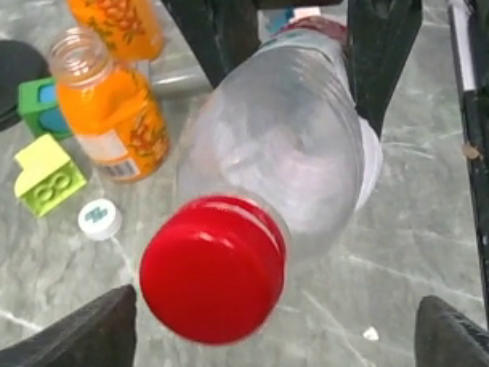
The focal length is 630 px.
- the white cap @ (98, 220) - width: 0.031 m
